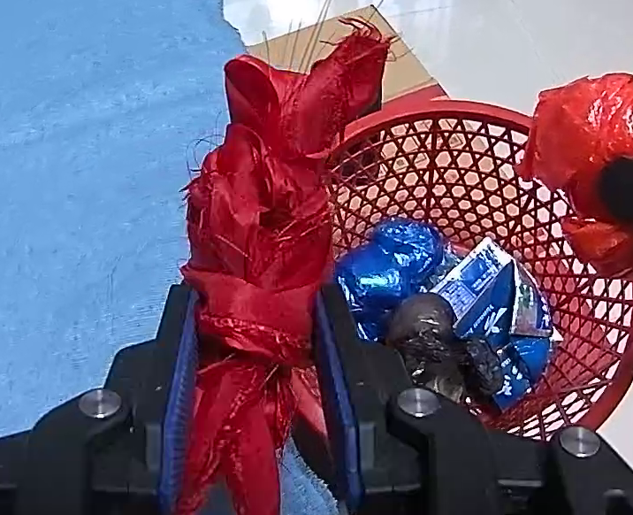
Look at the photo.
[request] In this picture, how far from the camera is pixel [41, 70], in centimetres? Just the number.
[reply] 33.2
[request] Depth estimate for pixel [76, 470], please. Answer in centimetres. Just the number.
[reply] 6.4
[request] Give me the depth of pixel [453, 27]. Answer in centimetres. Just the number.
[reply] 116.1
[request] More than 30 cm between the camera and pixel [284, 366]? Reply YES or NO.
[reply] NO
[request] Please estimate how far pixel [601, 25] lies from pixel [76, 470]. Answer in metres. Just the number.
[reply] 1.417
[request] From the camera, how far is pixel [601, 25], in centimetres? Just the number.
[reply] 112.2
